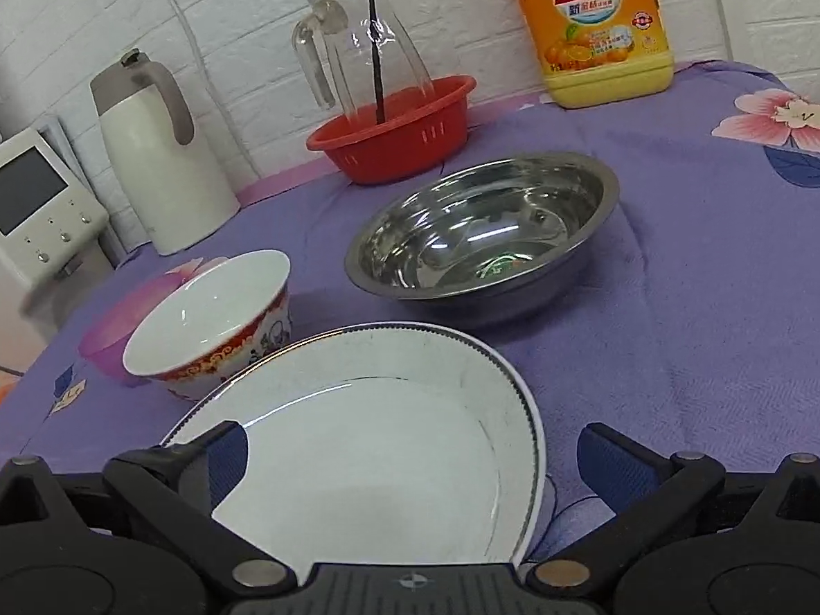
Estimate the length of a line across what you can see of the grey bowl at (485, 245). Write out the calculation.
Actual size ~ 12.2 cm
Opposite edges: (359, 287), (617, 201)
Apparent size = sqrt((617 - 359)**2 + (287 - 201)**2) = 272 px
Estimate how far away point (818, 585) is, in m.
0.043
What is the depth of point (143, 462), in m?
0.086
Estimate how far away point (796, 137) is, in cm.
28.4
